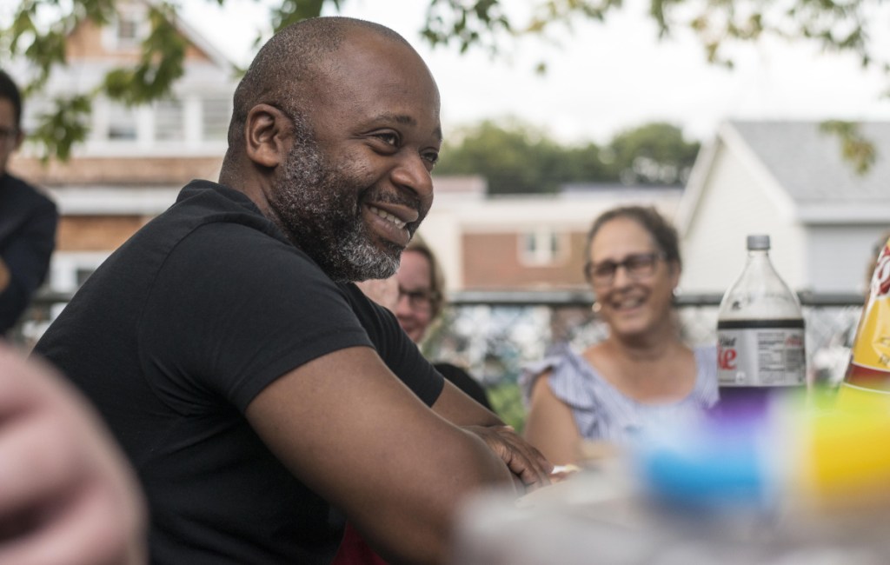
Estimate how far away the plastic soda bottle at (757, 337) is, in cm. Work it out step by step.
Endpoints: (758, 234), (762, 411)
Real span ≈ 35.6 cm
Apparent span = √((762 − 758)² + (411 − 234)²) = 177 px
Focal length ≈ 1030 px
Depth = focal length × real span / apparent span = 1030 × 35.6 / 177 = 207.2 cm
